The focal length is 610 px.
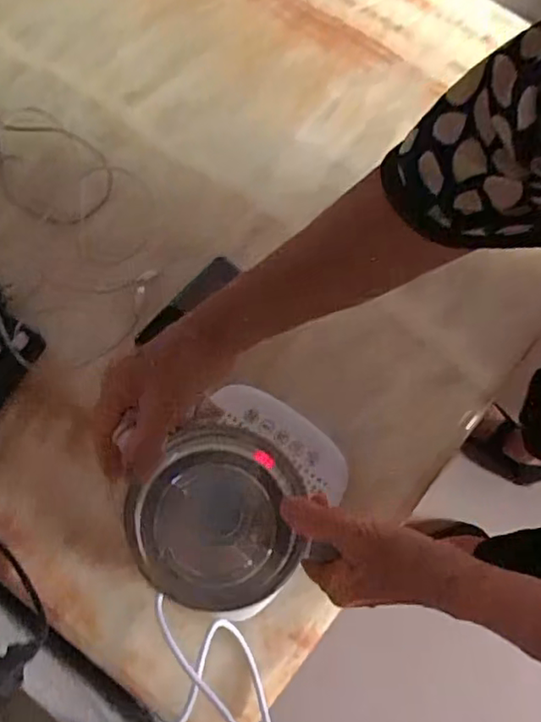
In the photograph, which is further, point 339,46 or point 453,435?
point 339,46

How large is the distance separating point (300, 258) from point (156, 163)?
40.2 cm

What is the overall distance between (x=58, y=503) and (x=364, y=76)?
1.969ft

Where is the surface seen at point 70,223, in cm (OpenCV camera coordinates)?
(-22.3, -15.1, 66.9)

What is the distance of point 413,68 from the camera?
775 millimetres

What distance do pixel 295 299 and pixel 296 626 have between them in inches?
13.69

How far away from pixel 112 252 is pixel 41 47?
0.939ft

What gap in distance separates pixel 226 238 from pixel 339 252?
33.3 centimetres

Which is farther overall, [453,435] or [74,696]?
[453,435]

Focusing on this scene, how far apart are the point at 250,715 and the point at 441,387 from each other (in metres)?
0.385

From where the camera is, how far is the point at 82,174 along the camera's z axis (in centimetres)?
67.6

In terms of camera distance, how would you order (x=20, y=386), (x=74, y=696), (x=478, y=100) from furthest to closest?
1. (x=20, y=386)
2. (x=74, y=696)
3. (x=478, y=100)

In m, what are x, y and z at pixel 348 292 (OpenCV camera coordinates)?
(0.045, -0.039, 0.377)

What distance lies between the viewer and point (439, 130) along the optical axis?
32.2 centimetres

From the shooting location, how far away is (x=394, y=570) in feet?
1.258

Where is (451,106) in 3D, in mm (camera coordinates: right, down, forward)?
(85, -121, 320)

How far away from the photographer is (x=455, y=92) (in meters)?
0.320

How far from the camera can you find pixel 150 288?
653mm

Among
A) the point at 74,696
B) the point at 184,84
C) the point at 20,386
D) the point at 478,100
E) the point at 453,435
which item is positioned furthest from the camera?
the point at 184,84

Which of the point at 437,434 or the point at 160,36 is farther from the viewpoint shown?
the point at 160,36

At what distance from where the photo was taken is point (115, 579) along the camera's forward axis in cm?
56.0

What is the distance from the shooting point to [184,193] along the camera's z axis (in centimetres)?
70.0

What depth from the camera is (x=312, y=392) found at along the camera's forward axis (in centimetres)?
66.9
